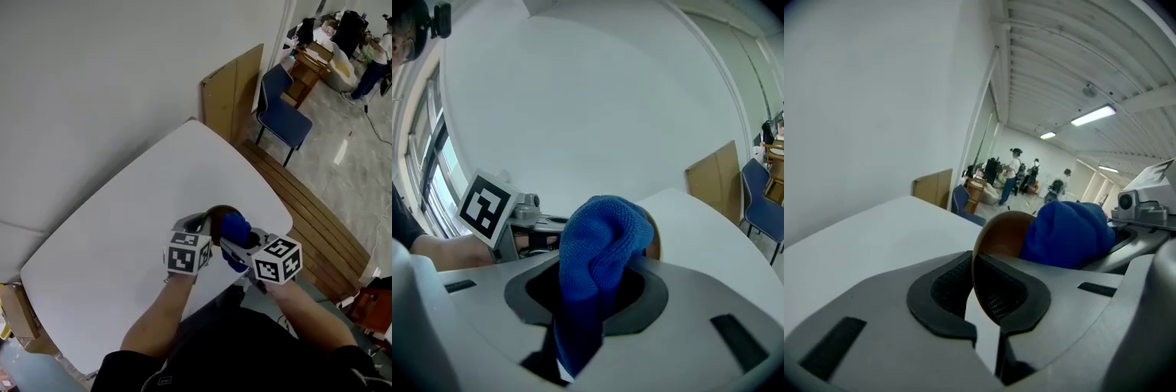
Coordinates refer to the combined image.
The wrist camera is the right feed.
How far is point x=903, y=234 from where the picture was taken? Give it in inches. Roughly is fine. The camera sees point x=903, y=234 at a depth of 11 inches.
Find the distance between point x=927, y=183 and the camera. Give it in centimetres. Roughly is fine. Measured from the camera, point x=927, y=183 is 85 centimetres away.
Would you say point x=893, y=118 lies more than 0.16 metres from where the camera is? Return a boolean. True
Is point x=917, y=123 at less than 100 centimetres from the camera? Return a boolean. True
